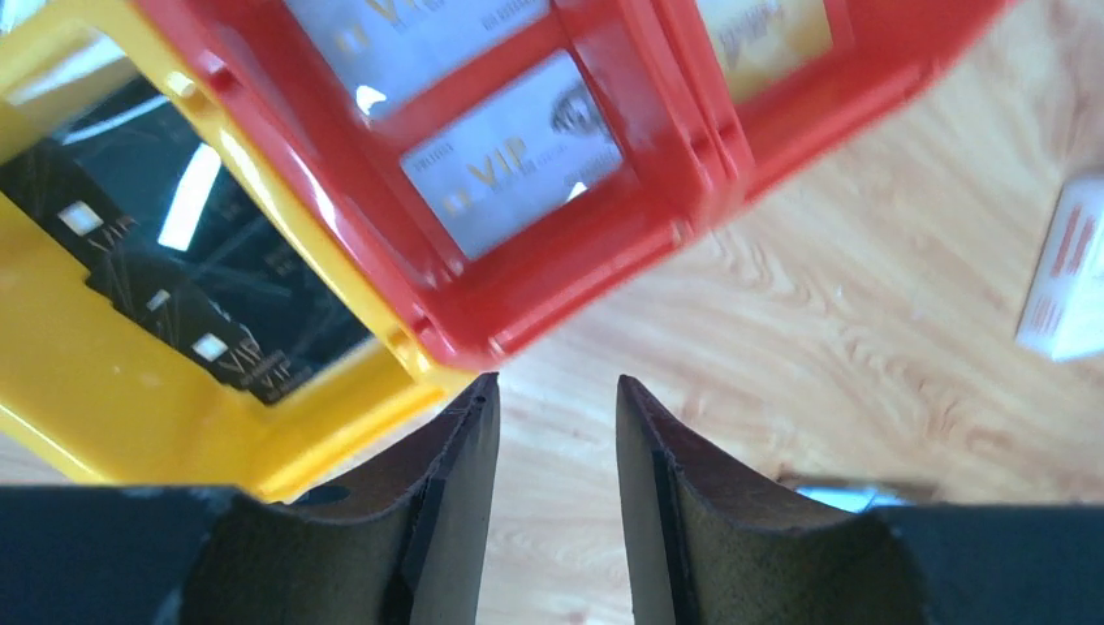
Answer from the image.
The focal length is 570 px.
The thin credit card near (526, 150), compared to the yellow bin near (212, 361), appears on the right side in the image.
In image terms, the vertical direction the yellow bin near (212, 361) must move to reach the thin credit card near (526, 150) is up.
